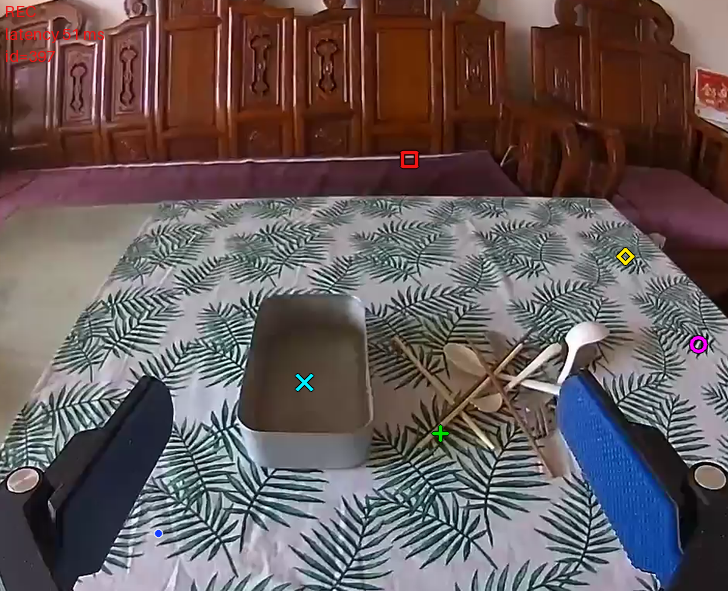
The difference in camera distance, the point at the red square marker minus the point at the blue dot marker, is 106.3cm.
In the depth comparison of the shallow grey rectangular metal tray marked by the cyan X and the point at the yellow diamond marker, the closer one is the shallow grey rectangular metal tray marked by the cyan X.
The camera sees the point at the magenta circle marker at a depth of 54.6cm.
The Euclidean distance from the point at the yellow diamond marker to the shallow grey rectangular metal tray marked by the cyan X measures 58.9cm.
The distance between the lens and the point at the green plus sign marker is 45.8cm.
